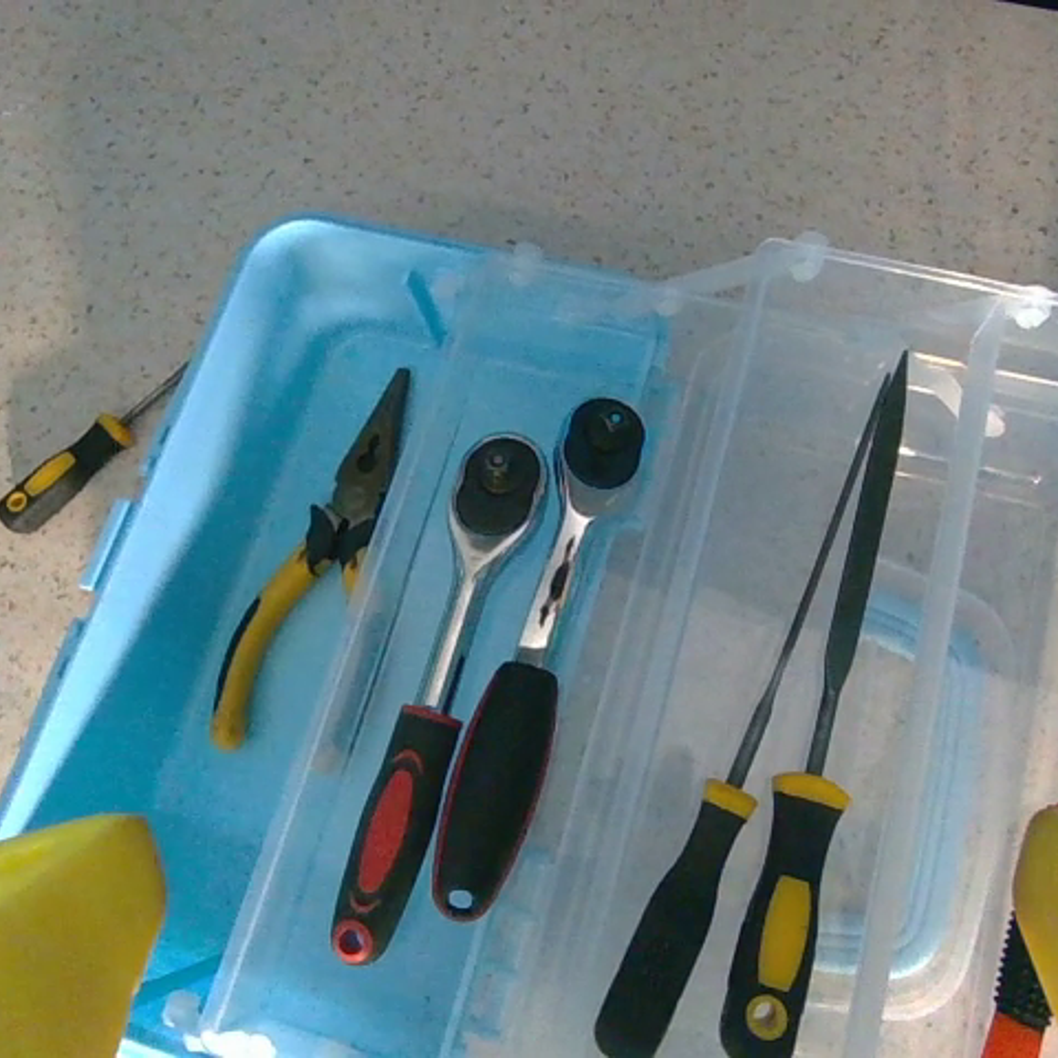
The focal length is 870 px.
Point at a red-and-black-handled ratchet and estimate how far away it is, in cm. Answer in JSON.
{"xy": [494, 508], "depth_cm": 24.9}
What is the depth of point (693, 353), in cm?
28.1
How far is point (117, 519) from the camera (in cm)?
27.5
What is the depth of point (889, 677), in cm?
31.3
